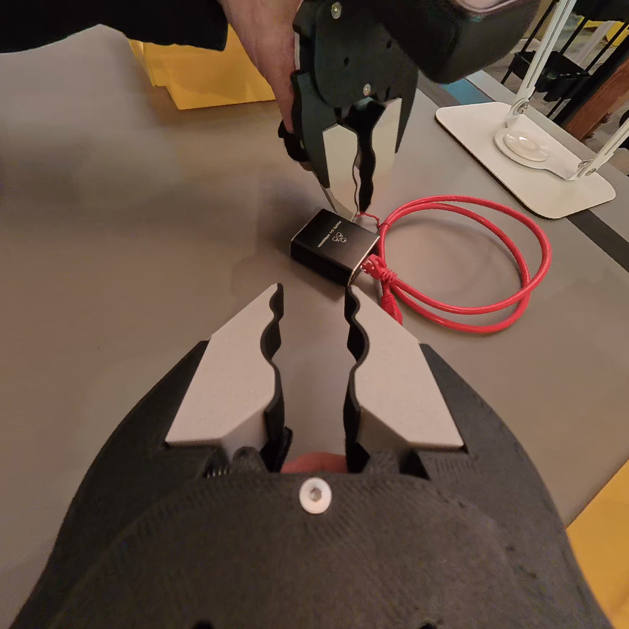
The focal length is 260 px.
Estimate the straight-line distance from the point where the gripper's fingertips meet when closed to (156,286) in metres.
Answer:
0.13

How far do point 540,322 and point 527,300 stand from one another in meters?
0.02

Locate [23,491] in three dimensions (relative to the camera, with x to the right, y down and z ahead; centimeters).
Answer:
(-15.1, 9.1, 13.6)

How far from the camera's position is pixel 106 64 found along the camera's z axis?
0.32m

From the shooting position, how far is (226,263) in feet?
0.71

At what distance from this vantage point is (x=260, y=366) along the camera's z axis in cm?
8.3

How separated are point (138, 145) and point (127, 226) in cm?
10.8

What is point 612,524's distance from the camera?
0.482 ft

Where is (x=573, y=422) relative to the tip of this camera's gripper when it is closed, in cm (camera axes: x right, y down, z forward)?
(19.3, 9.6, 4.5)

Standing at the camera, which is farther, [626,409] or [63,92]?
[63,92]

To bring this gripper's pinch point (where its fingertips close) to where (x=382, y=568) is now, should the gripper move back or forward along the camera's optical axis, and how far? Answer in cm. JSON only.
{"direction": "back", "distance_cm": 11.1}

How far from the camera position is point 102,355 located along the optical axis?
171 mm

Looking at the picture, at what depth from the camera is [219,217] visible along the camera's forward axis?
0.780 ft

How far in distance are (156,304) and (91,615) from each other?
183 millimetres

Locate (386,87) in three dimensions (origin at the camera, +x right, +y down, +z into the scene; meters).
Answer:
(0.047, -0.148, 0.172)

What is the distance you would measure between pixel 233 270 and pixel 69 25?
0.17m

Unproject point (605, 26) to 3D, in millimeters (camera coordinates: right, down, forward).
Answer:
(2647, -2620, 2399)

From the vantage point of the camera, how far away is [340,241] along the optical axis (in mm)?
214

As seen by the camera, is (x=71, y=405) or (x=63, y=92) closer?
(x=71, y=405)

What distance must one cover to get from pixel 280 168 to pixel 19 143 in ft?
0.78

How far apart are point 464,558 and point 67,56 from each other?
0.54 m

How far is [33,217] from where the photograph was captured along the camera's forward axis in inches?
8.24

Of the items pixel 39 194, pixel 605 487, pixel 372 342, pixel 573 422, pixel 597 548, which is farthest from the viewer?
pixel 39 194

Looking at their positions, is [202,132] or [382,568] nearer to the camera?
[382,568]

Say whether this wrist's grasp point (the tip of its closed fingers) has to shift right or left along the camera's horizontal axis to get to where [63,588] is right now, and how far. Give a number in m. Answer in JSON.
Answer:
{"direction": "left", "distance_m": 0.040}

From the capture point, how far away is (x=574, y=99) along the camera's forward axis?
4.353ft

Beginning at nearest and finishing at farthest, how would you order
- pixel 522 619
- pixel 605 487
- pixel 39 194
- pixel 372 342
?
pixel 522 619 < pixel 372 342 < pixel 605 487 < pixel 39 194
